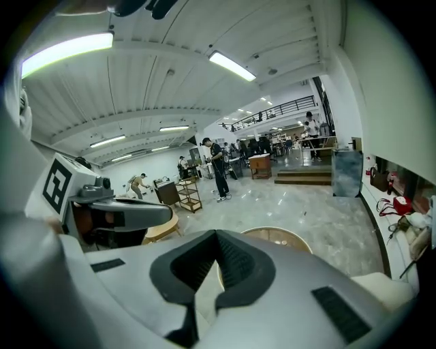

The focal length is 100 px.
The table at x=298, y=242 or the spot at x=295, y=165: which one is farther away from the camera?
spot at x=295, y=165
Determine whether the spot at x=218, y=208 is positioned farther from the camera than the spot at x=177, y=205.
No.
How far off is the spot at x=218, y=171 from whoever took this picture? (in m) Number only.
2.43
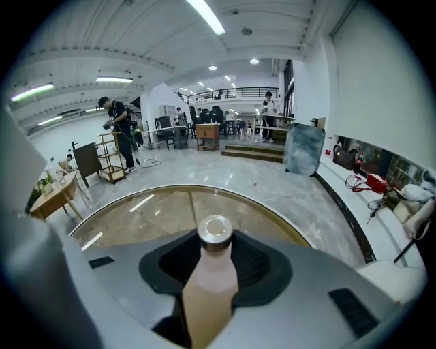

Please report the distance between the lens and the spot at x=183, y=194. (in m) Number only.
0.34
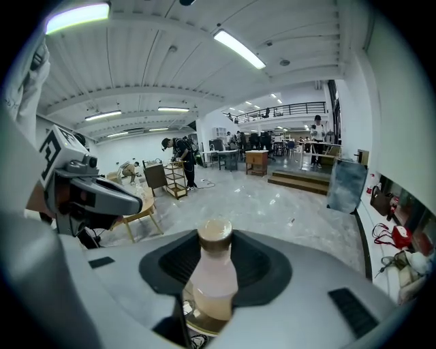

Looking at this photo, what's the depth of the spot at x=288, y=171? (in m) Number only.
2.50
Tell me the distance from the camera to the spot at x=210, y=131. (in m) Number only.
4.93
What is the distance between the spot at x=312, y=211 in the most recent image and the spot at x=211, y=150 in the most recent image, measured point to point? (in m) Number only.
4.17
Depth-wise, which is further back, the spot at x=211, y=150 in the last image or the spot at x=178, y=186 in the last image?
spot at x=211, y=150 in the last image
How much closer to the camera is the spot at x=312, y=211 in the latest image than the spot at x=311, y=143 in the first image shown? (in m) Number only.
1.08
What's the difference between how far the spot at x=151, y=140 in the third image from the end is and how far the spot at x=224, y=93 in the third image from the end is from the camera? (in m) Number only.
1.80
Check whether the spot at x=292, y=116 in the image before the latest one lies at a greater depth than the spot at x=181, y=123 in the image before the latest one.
No.
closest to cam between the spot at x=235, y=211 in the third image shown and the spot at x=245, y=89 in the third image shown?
spot at x=235, y=211 in the third image shown
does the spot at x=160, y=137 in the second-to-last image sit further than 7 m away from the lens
No.
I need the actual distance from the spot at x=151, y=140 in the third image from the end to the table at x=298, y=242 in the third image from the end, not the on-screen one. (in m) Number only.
5.80
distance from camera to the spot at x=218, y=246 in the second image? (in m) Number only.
0.08
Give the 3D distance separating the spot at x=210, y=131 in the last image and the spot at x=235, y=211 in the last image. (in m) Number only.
4.48
